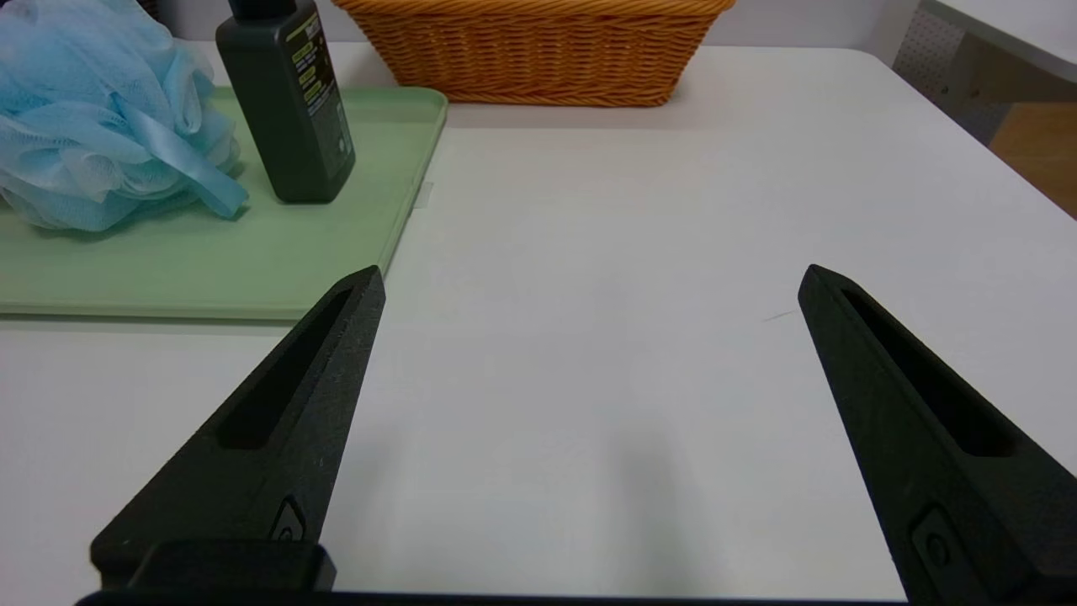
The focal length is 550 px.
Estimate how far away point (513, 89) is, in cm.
44.6
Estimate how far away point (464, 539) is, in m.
0.188
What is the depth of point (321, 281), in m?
0.284
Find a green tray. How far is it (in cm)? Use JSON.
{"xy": [188, 263], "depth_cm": 29.7}
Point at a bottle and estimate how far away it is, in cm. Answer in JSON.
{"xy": [271, 39], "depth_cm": 27.0}
